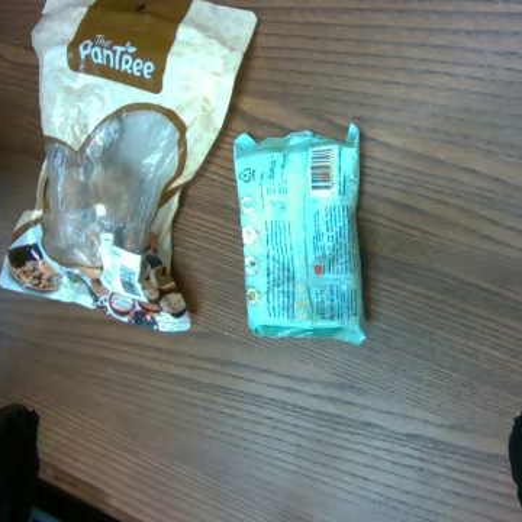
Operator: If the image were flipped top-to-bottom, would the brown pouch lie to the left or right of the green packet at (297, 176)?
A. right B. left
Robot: B
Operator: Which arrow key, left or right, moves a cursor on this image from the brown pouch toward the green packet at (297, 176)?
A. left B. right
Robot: B
